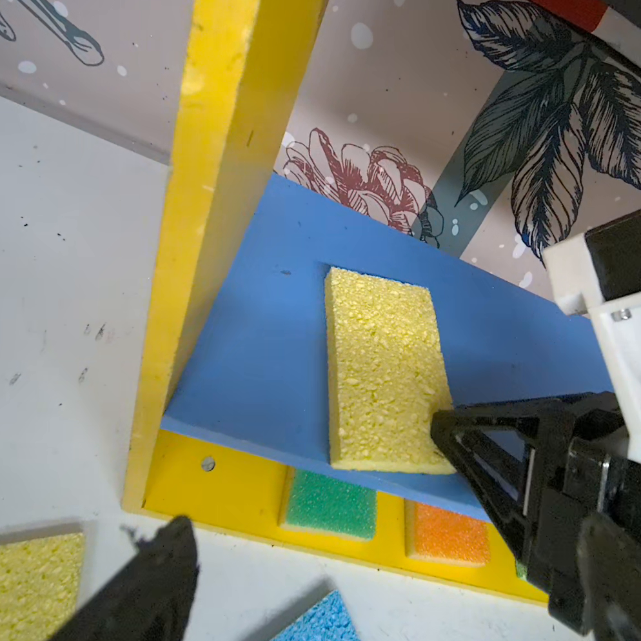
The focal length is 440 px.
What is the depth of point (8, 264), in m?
0.35
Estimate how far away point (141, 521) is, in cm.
29.4
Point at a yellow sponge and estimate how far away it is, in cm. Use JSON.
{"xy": [385, 362], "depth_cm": 26.2}
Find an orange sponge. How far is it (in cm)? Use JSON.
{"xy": [446, 536], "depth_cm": 35.0}
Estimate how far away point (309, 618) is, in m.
0.29
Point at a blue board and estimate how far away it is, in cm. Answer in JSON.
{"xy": [248, 402], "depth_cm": 22.5}
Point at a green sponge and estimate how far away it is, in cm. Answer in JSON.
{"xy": [325, 504], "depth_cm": 32.2}
